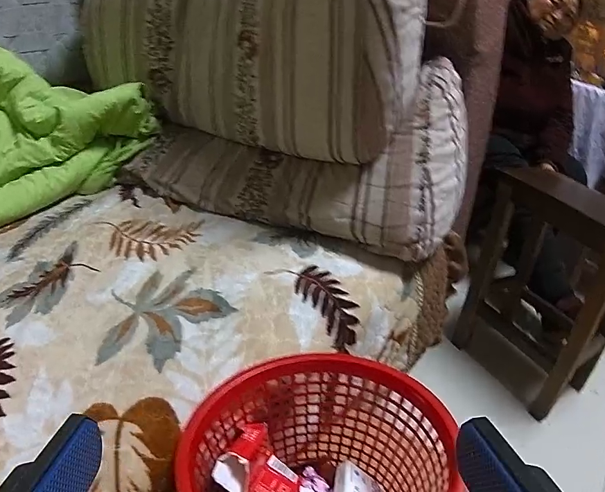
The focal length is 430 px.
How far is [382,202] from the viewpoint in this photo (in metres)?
0.53

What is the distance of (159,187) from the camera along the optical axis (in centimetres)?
71.5

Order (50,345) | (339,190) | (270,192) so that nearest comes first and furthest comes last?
(50,345) < (339,190) < (270,192)

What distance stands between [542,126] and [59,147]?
1365mm

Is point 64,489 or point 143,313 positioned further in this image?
point 143,313

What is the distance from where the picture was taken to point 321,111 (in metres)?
0.53

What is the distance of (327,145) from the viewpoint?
0.55m

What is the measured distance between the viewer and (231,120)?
0.68 m

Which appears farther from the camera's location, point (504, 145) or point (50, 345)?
point (504, 145)

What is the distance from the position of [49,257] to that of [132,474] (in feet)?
1.23

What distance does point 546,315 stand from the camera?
1.04 metres

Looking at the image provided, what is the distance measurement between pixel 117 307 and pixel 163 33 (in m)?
0.56

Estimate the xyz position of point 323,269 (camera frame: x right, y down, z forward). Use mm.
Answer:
(26, 28, 521)

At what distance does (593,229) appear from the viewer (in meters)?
0.67

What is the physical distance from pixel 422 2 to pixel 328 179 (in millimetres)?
273

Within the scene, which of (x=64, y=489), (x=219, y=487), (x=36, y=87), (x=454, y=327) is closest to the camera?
(x=64, y=489)

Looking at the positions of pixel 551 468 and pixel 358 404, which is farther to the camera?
pixel 551 468

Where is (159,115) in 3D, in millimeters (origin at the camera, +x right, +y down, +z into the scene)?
(-285, -273, 808)

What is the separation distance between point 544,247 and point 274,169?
0.88 m

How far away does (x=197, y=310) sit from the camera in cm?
43.0

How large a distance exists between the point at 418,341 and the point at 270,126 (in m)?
0.39

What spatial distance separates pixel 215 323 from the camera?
0.41 metres

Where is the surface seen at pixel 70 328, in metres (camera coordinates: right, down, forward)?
(-0.236, 0.080, 0.382)
